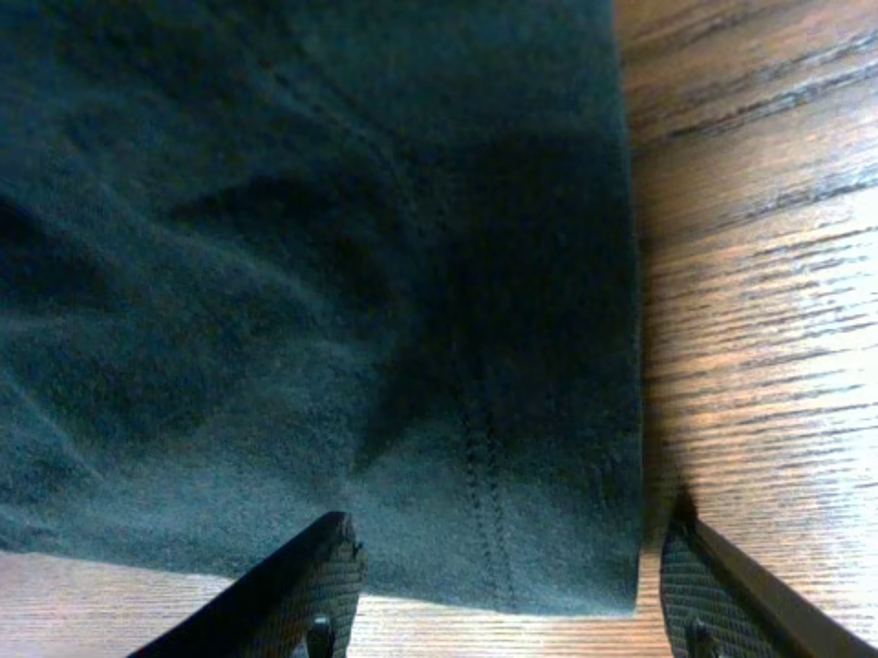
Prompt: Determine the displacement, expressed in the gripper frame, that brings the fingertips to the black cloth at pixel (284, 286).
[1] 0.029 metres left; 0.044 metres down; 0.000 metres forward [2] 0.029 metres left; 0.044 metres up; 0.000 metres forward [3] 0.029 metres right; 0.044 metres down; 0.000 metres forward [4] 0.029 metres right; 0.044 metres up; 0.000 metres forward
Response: [2] 0.029 metres left; 0.044 metres up; 0.000 metres forward

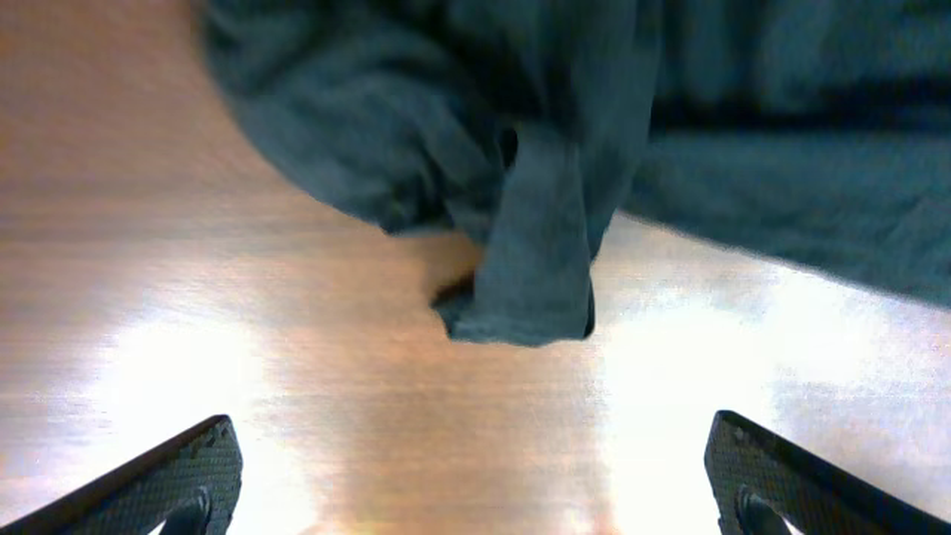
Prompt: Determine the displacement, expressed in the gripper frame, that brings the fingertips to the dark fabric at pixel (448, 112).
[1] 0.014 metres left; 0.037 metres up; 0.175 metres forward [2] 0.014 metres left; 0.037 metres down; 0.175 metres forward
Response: [1] 0.014 metres left; 0.037 metres up; 0.175 metres forward

